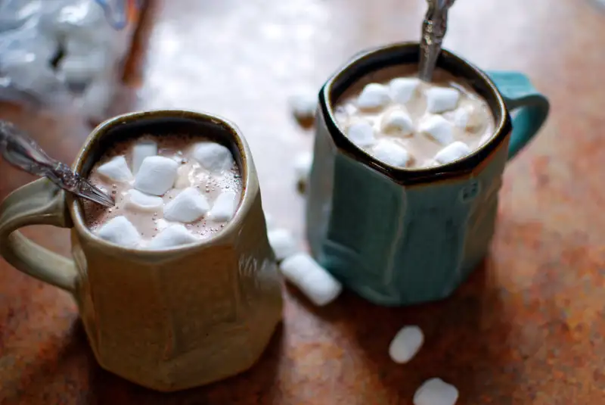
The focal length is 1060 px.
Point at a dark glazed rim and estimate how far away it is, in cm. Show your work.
Pixel: (413, 57)
Edge pixels: (322, 88), (508, 132)
Span in pixels = sqrt((508 - 322)^2 + (132 - 88)^2) = 191 px
Actual span ≈ 8.6 cm
Distance from the camera = focal length * actual span / span in pixels = 1060 * 8.6 / 191 = 47.7 cm
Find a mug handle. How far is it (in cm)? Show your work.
Pixel: (521, 107)
Edge pixels: (513, 72), (528, 141)
Span in pixels = sqrt((528 - 513)^2 + (141 - 72)^2) = 71 px
Actual span ≈ 3.3 cm
Distance from the camera = focal length * actual span / span in pixels = 1060 * 3.3 / 71 = 49.3 cm
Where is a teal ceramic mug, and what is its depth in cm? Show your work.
Pixel: (411, 204)
Edge pixels: (342, 281), (504, 73)
Span in pixels = sqrt((504 - 342)^2 + (281 - 73)^2) = 264 px
Actual span ≈ 12.0 cm
Distance from the camera = focal length * actual span / span in pixels = 1060 * 12.0 / 264 = 48.2 cm
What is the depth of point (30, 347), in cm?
49.7
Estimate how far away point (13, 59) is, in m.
0.57
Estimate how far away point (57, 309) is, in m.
0.51
